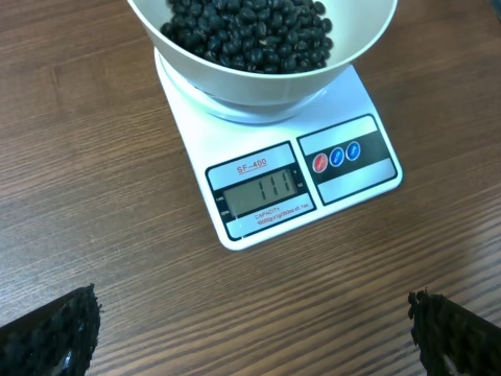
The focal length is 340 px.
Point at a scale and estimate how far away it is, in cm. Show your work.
Pixel: (294, 161)
Endpoints: (189, 154), (363, 86)
Apparent span = sqrt((363 - 189)^2 + (154 - 86)^2) = 187 px
Actual span ≈ 14.9 cm
Depth = focal length * actual span / apparent span = 340 * 14.9 / 187 = 27.1 cm
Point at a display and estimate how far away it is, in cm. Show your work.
Pixel: (268, 188)
Endpoints: (227, 205), (292, 180)
Apparent span = sqrt((292 - 227)^2 + (205 - 180)^2) = 70 px
Actual span ≈ 5.1 cm
Depth = focal length * actual span / apparent span = 340 * 5.1 / 70 = 24.8 cm
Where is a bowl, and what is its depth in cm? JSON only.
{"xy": [361, 17], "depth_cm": 23.3}
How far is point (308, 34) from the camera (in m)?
0.25
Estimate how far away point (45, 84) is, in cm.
26.8
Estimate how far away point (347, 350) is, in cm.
24.1
